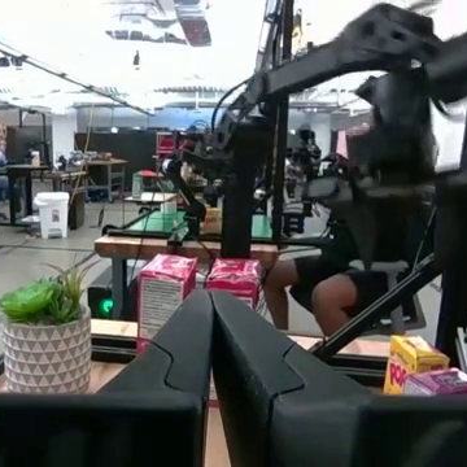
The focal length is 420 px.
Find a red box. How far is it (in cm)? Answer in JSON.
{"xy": [167, 273], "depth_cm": 36.9}
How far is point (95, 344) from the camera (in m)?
0.810
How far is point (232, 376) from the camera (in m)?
0.079
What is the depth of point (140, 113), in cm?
564.9
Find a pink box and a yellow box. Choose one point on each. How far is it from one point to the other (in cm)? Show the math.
Pink box: pixel (450, 382), depth ≈ 47.5 cm
Yellow box: pixel (415, 357), depth ≈ 54.2 cm
Offset across the image ≈ 0.9 cm
Depth offset = 54.2 - 47.5 = 6.7 cm
Distance = √(offset across the image² + depth offset²) = √(0.9² + 6.7²) = 6.8 cm
